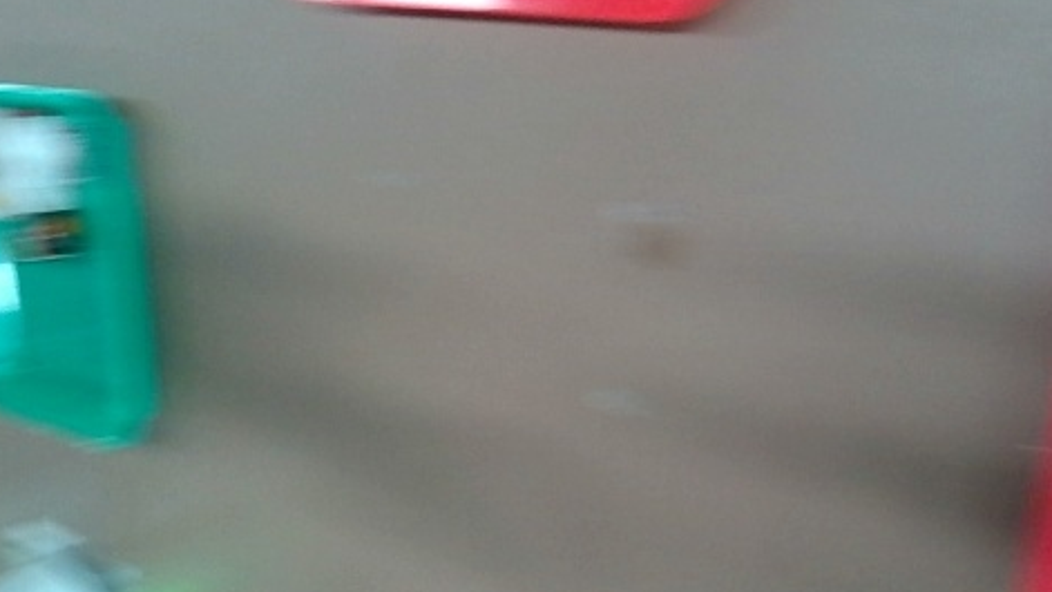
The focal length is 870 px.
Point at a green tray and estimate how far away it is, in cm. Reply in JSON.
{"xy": [30, 168], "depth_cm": 79.0}
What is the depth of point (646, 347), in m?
0.584
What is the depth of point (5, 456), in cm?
100.9
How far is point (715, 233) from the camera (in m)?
0.543
